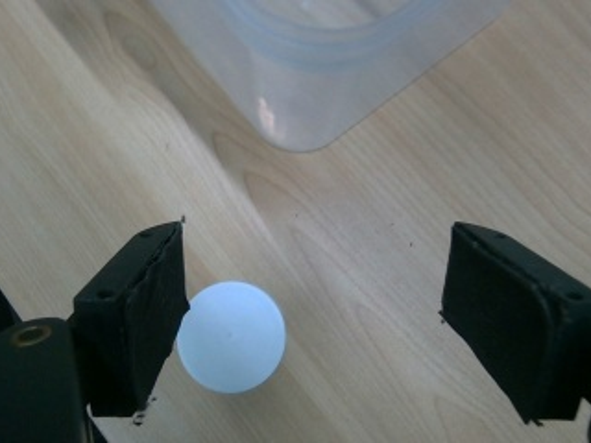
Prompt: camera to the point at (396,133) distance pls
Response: 8.7 inches

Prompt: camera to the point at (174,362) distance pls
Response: 7.5 inches

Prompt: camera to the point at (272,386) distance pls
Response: 7.5 inches

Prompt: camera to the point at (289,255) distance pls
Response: 8.1 inches

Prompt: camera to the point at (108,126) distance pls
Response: 8.3 inches

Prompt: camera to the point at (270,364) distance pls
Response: 5.7 inches

